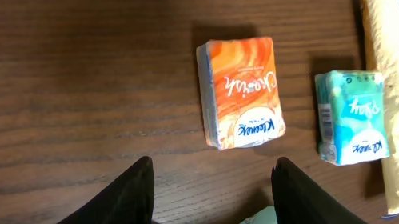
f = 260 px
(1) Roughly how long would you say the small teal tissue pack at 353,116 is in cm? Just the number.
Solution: 7.2
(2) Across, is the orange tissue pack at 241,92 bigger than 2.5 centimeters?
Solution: yes
